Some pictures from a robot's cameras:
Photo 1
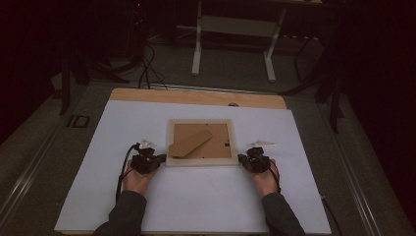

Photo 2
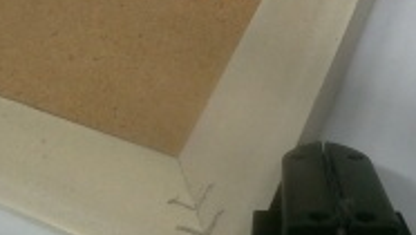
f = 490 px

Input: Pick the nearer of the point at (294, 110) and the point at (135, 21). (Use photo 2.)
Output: the point at (294, 110)
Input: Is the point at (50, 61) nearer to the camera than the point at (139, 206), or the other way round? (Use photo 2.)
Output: the point at (139, 206)
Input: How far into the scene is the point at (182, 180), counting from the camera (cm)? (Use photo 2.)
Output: approximately 12.5 centimeters
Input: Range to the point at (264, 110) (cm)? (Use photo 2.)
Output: approximately 13.1 centimeters
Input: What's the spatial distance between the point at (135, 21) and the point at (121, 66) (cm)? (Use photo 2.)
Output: approximately 1.8 centimeters
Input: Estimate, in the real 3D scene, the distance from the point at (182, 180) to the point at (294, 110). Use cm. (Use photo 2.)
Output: approximately 3.4 centimeters
